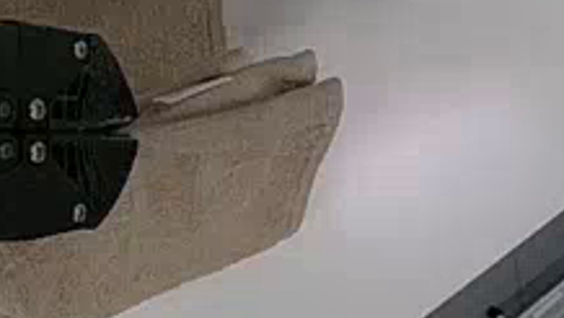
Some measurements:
What's the distance from my viewpoint to the surface at x=340, y=171? Measure in inches. Digits only. -> 16.1
Estimate the camera's range to the surface at x=389, y=102. Measure in inches. Digits only. -> 16.0
camera to the surface at x=159, y=169 distance pls
Measure in inches. Digits only. -> 11.3
